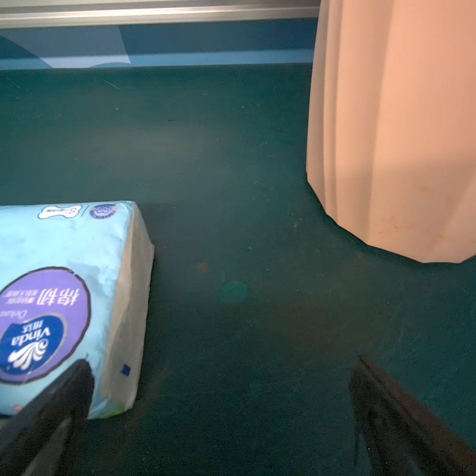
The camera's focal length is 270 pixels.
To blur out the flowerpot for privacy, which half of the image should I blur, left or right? right
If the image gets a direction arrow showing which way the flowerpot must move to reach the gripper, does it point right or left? left
